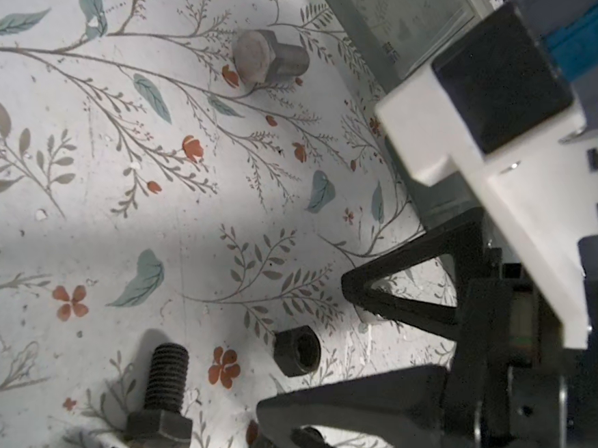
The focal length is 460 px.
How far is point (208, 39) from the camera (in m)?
0.237
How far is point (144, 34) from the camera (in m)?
0.209
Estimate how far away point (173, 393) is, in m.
0.161
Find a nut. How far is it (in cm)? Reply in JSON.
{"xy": [296, 350], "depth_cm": 21.4}
